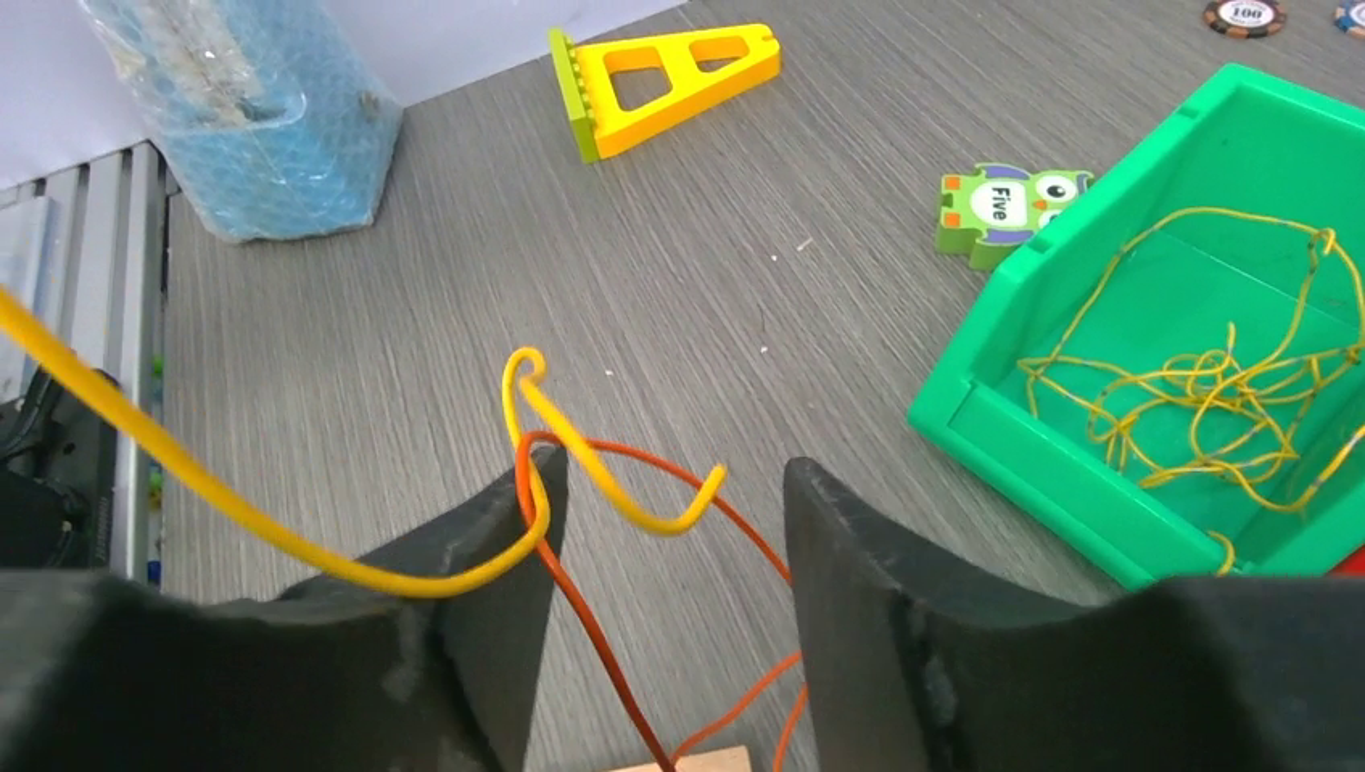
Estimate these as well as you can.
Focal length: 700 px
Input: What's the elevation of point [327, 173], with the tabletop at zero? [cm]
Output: 3.8 centimetres
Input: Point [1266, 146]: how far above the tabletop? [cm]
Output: 6.4 centimetres
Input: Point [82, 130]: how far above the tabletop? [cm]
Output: 2.1 centimetres
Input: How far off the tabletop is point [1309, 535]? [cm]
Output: 6.4 centimetres
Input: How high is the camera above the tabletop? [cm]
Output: 26.7 centimetres
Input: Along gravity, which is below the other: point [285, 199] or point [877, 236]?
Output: Point [877, 236]
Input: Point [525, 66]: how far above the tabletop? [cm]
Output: 0.0 centimetres
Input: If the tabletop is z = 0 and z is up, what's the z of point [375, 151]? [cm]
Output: 2.1 centimetres
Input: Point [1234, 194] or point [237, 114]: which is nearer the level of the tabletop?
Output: Point [1234, 194]
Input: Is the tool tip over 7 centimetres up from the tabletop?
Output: Yes
